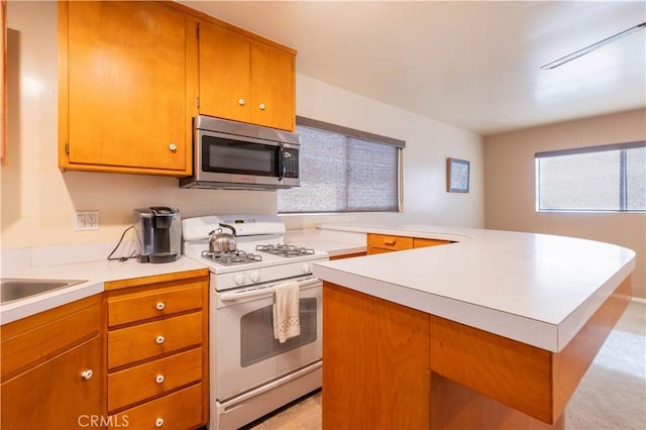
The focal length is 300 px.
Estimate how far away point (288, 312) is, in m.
1.62
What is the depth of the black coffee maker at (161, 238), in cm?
165.4
